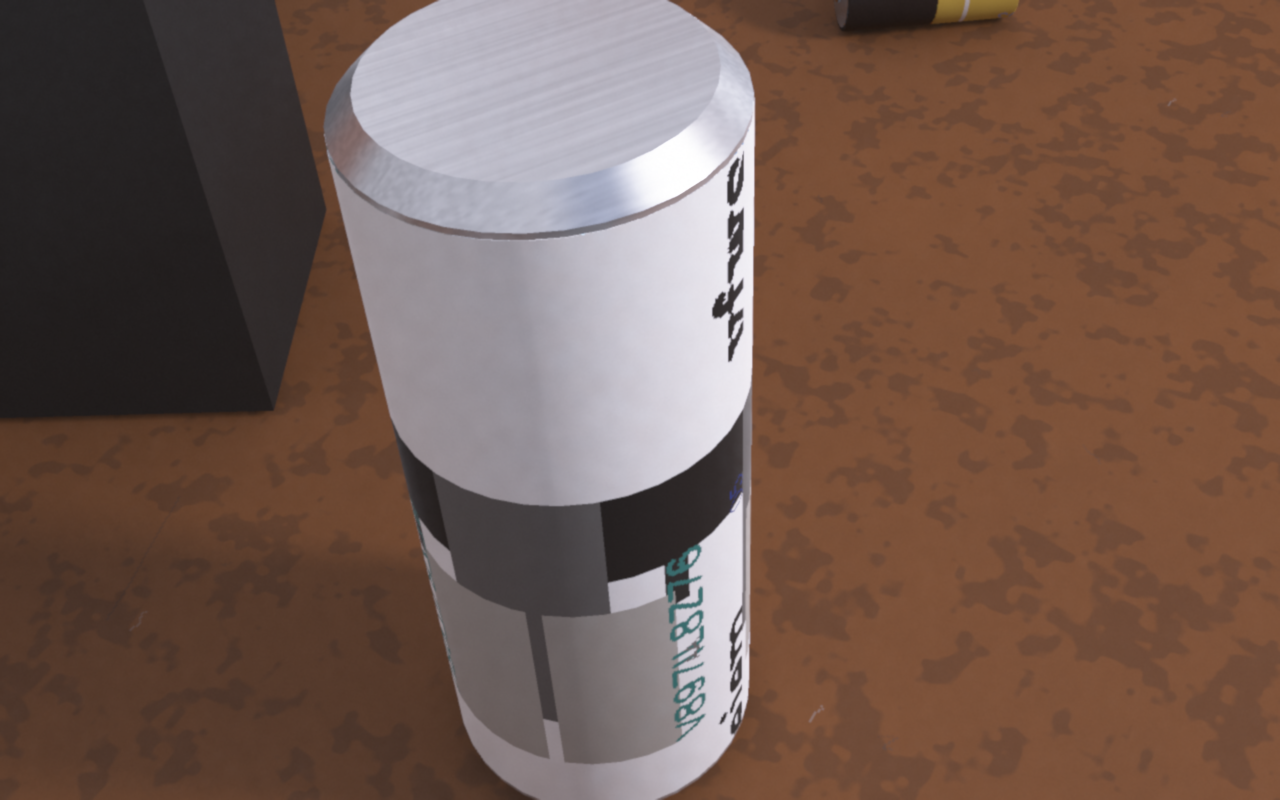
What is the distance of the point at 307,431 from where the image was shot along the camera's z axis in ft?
1.064

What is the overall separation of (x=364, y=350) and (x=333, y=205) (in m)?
0.059

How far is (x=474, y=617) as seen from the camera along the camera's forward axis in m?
0.220

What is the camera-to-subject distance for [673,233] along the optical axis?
0.552 ft

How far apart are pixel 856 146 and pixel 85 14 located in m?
0.205

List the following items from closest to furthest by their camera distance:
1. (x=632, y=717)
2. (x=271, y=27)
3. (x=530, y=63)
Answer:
(x=530, y=63), (x=632, y=717), (x=271, y=27)

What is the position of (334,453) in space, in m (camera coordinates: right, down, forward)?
(-0.067, 0.012, 0.319)

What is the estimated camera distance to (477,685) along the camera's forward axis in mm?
236

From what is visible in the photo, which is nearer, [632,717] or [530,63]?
[530,63]

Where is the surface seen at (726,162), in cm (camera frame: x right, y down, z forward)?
(1.0, -2.8, 17.0)

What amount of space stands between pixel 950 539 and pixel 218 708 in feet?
0.480

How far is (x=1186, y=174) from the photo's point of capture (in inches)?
14.78

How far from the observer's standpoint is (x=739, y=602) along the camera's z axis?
0.235 metres

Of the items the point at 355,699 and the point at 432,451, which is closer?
the point at 432,451

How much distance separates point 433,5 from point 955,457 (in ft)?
0.542

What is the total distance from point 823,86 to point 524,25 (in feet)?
0.787

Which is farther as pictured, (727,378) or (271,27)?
(271,27)

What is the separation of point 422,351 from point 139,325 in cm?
15.1

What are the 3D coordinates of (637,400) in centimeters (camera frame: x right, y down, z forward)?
(0.0, 0.0, 18.3)

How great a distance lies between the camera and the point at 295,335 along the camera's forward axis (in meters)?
0.347

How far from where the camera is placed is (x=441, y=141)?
0.168 m

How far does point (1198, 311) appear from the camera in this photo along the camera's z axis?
338 millimetres

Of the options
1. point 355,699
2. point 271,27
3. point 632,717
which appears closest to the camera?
point 632,717
